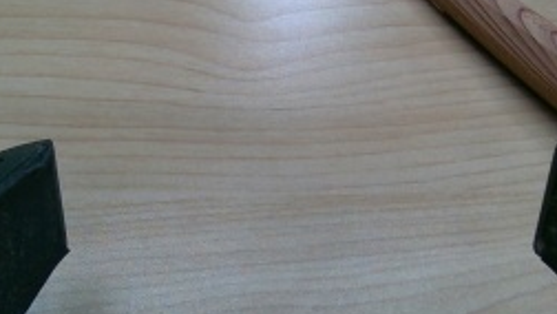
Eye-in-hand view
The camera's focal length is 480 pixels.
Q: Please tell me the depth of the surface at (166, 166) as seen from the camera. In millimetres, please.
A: 130 mm.
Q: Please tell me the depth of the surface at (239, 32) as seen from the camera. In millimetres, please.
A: 166 mm.
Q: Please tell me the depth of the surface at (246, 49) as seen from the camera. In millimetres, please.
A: 161 mm.
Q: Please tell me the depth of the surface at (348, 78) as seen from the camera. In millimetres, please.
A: 161 mm.
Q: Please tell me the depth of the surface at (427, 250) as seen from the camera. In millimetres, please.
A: 129 mm.
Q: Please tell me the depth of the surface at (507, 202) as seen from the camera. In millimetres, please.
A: 142 mm.
